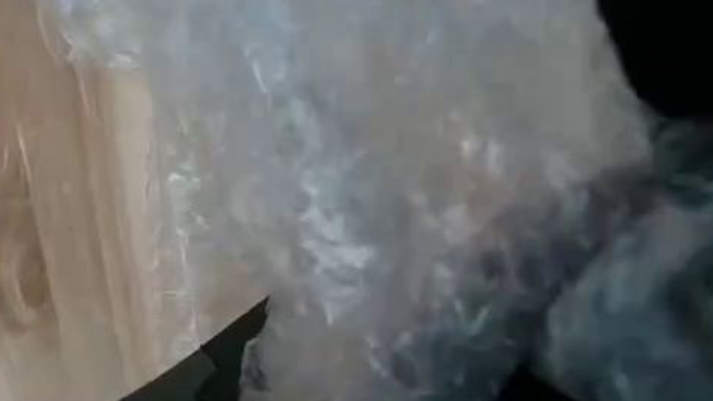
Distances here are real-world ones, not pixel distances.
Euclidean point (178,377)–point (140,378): 9.0 centimeters
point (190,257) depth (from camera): 14.1 centimeters
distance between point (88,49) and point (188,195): 5.3 centimeters
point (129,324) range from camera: 13.9 centimeters
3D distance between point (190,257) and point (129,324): 2.7 centimeters
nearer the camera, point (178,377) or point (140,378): Point (178,377)
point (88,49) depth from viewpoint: 14.3 centimeters
